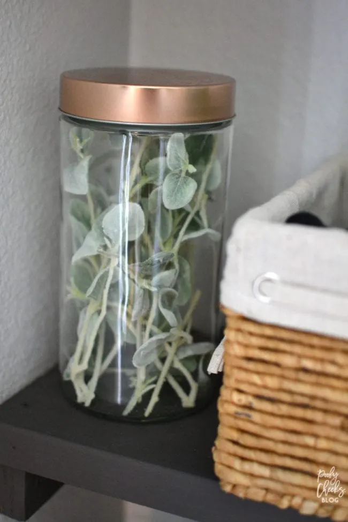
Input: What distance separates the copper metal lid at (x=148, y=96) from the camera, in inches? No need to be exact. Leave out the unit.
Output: 21
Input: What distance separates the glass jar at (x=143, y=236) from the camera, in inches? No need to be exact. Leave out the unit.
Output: 22
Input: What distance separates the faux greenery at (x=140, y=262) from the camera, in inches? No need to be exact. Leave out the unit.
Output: 22
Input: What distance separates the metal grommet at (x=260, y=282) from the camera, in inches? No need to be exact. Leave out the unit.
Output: 18
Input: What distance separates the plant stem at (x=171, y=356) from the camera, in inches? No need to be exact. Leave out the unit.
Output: 23
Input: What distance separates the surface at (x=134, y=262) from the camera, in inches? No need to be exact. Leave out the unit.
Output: 22
